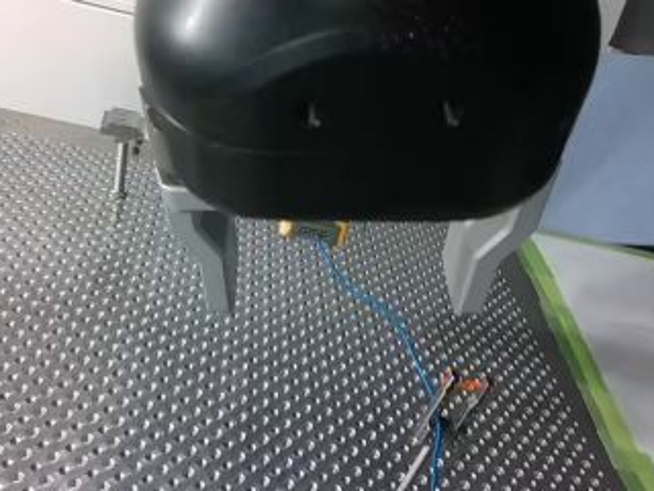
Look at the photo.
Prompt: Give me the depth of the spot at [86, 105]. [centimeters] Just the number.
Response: 118

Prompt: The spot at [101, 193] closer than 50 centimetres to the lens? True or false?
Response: False

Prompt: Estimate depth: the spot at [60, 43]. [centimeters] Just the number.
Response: 112

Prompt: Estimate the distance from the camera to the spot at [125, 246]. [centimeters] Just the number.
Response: 68

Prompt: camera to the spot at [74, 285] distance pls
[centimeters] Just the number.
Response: 60

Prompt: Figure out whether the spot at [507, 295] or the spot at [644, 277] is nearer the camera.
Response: spot at [507, 295]

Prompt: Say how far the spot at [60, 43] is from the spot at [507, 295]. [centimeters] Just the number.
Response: 89

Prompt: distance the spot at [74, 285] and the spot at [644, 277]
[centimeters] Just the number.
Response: 83

